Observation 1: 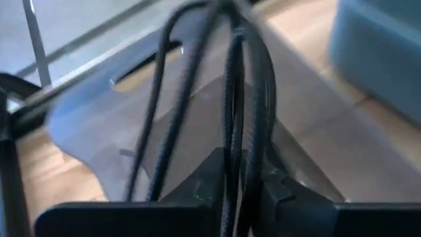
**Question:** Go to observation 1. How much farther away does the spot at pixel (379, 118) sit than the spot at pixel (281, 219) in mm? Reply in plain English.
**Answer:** The range offset of the spot at pixel (379, 118) beyond the spot at pixel (281, 219) is 114 mm.

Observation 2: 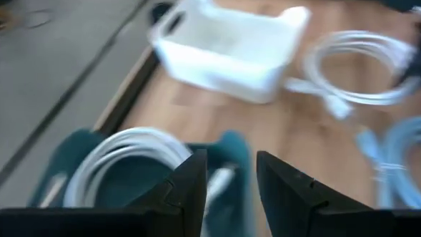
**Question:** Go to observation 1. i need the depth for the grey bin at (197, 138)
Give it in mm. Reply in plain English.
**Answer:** The distance from the camera to the grey bin at (197, 138) is 198 mm.

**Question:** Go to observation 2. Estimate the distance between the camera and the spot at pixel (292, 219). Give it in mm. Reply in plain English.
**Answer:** Measured from the camera, the spot at pixel (292, 219) is 69 mm away.

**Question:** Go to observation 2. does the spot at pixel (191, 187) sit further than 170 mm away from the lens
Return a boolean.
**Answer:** False

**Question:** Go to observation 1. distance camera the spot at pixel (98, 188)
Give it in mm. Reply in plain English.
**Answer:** In camera coordinates, the spot at pixel (98, 188) has a depth of 207 mm.

